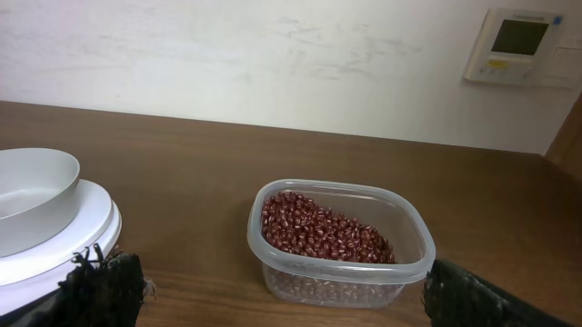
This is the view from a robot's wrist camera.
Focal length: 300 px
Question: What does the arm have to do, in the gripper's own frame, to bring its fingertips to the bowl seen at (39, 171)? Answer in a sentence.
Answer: Move 25.9 cm left, 6.3 cm down and 19.8 cm forward.

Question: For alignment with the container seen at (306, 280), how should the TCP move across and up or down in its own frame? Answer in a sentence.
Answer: Go 1.4 cm right and 11.9 cm down.

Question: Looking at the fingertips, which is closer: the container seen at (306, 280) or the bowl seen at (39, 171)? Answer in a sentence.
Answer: It would be the container.

